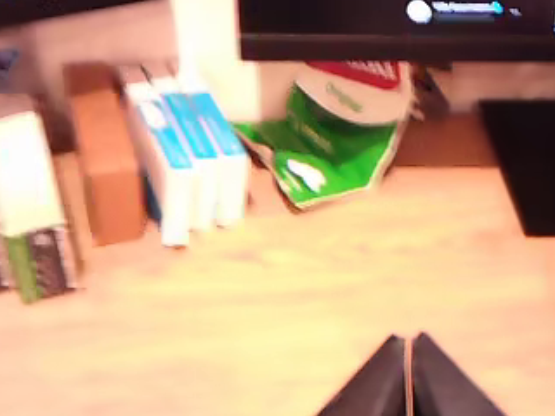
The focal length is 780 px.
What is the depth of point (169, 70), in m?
0.598
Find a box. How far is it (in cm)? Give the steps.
Pixel: (104, 149)
Opposite edges: (79, 156), (132, 147)
Apparent size = √((132 − 79)² + (156 − 147)²) = 54 px
Real size ≈ 3.2 cm
Depth = focal length × real size / apparent size = 780 × 3.2 / 54 = 46.2 cm
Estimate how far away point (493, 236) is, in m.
0.525
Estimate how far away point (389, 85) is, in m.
0.577
